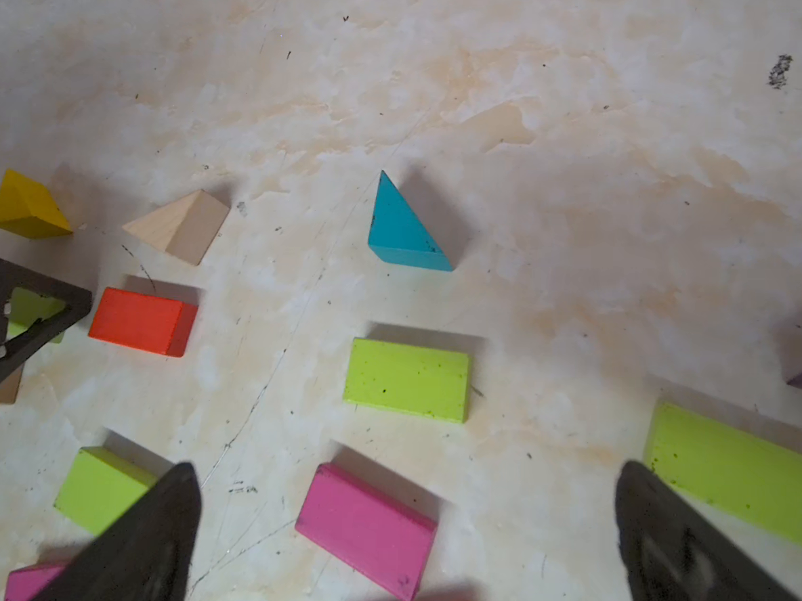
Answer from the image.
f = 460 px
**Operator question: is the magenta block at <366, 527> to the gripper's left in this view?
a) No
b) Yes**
b

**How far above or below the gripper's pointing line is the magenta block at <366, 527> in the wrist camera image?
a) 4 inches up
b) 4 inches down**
b

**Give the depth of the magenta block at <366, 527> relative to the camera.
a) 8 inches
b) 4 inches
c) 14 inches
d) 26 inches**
a

